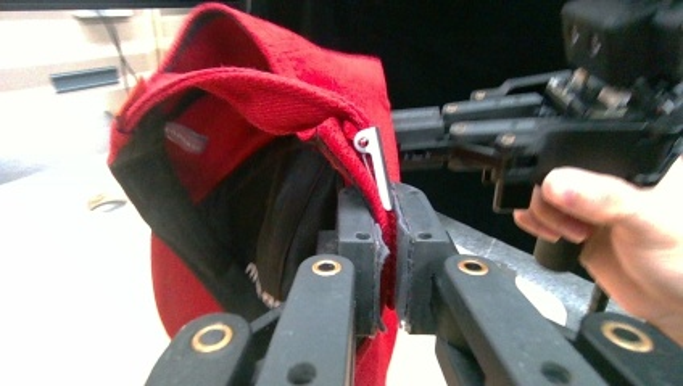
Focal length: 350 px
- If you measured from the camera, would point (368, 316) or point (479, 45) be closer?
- Point (368, 316).
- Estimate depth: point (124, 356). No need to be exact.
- Around 29 centimetres.
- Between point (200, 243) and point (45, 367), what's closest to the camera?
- Point (200, 243).
